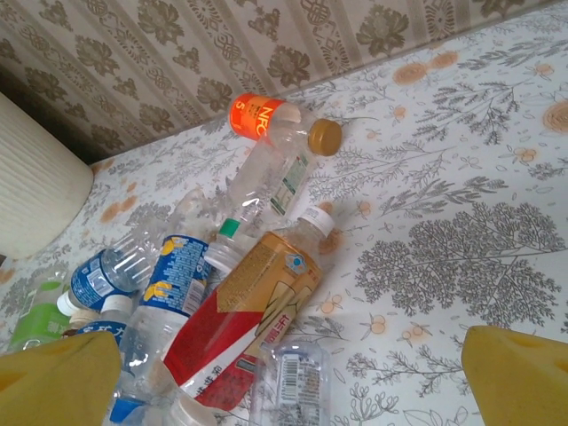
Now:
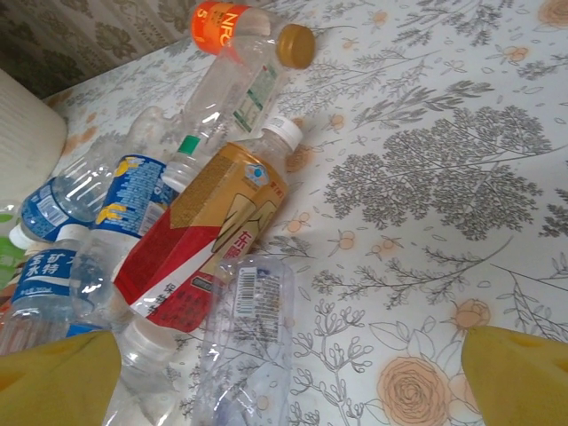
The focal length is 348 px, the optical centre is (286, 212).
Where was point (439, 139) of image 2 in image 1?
[461, 231]
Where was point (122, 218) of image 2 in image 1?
[168, 296]
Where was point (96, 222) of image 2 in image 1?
[144, 298]
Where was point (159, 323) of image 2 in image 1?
[205, 403]
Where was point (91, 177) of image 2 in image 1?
[137, 252]
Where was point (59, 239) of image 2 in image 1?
[104, 309]
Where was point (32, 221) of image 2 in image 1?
[80, 291]
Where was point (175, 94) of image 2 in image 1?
[211, 170]
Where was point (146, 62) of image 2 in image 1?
[184, 138]
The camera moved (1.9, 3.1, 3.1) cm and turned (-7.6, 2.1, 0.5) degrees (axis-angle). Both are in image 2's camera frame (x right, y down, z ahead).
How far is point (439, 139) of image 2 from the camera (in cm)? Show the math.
In image 1: (461, 231)
Lens distortion: small
Corrected for the turn = (461, 231) rotated by (7.6, -2.1, -0.5) degrees = (446, 183)
Parallax in y = 183 - 139 = 44 px
Pixels from centre = 183 - 212 = -29 px
Depth = (focal length × move down - pixels from centre × move ahead) / parallax = (348 × 3.1 - (-29) × 3.1) / 44 = (1078.8 - (-89.9)) / 44 = 1168.7 / 44 = 26.6 cm
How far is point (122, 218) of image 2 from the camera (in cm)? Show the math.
In image 1: (168, 296)
Lens distortion: small
Corrected for the turn = (168, 296) rotated by (7.6, -2.1, -0.5) degrees = (157, 250)
Parallax in x = 157 - 122 = 35 px
Pixels from centre = 157 - 286 = -129 px
Depth = (focal length × move right - pixels from centre × move ahead) / parallax = (348 × 1.9 - (-129) × 3.1) / 35 = (661.2 - (-399.9)) / 35 = 1061.1 / 35 = 30.3 cm
